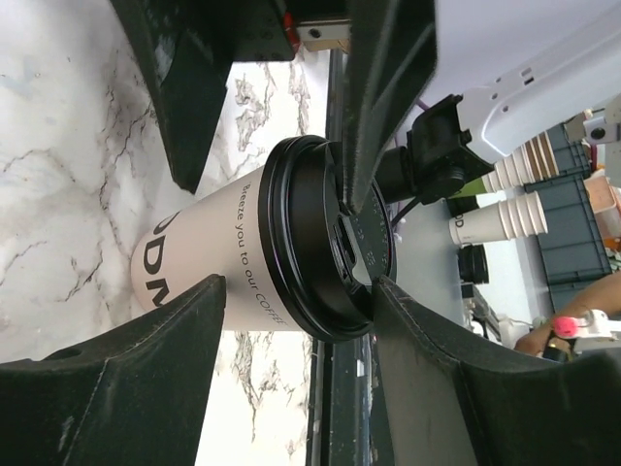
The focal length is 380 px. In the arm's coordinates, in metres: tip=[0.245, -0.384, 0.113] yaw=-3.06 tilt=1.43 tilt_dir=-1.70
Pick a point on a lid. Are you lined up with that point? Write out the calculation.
Lid: pixel (310, 243)
Going straight down, the gripper lands at: (296, 285)
Gap right in the image ≈ -0.015 m (measured parallel to the ground, though from here the point appears right of the landing spot)
Gap up in the image ≈ 0.007 m
Image right, in the arm's axes = (cos(yaw), sin(yaw)) = (cos(-3.06), sin(-3.06)) = (-0.997, -0.082)
Image up, in the arm's axes = (-sin(yaw), cos(yaw)) = (0.082, -0.997)
Move = gap right × image right + gap up × image up = -0.015 × (-0.997, -0.082) + 0.007 × (0.082, -0.997) = (0.016, -0.006) m
New position = tip + move = (0.245, -0.384) + (0.016, -0.006) = (0.261, -0.390) m
Length of the move = √(0.016² + (-0.006)²) = 0.017 m
Lined up (within 0.02 m)? 0.017 < 0.02, so yes
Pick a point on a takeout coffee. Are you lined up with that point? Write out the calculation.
Takeout coffee: pixel (233, 252)
Going straight down, the gripper lands at: (296, 285)
Gap right in the image ≈ -0.021 m
Gap up in the image ≈ 0.011 m
Image right, in the arm's axes = (cos(yaw), sin(yaw)) = (cos(-3.06), sin(-3.06)) = (-0.997, -0.082)
Image up, in the arm's axes = (-sin(yaw), cos(yaw)) = (0.082, -0.997)
Move = gap right × image right + gap up × image up = -0.021 × (-0.997, -0.082) + 0.011 × (0.082, -0.997) = (0.022, -0.009) m
New position = tip + move = (0.245, -0.384) + (0.022, -0.009) = (0.267, -0.393) m
Length of the move = √(0.022² + (-0.009)²) = 0.024 m
Lined up (within 0.02 m)? 0.024 ≥ 0.02, so no
